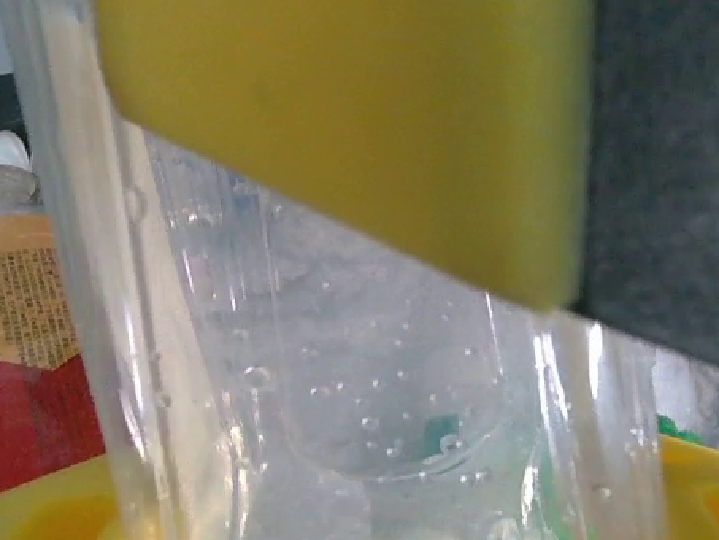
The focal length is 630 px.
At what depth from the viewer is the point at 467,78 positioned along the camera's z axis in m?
0.03

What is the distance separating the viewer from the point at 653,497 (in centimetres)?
6.9

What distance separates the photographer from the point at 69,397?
170 millimetres

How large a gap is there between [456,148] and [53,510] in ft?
0.22

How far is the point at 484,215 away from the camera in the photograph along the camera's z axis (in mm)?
34

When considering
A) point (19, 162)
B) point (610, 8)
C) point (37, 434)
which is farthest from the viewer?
point (19, 162)

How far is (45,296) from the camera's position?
7.00 inches

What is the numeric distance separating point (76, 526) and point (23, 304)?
116 millimetres

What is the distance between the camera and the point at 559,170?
0.03 meters

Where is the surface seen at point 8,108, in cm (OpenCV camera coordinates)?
(-11.5, -5.3, 20.7)

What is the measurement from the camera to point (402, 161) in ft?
0.12

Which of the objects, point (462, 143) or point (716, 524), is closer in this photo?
point (462, 143)

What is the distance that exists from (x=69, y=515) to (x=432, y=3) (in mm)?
71

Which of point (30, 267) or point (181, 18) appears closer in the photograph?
point (181, 18)

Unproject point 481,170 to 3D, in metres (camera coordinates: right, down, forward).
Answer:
(0.007, -0.005, 0.033)

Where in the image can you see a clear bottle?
[375,404]

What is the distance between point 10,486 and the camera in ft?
0.51
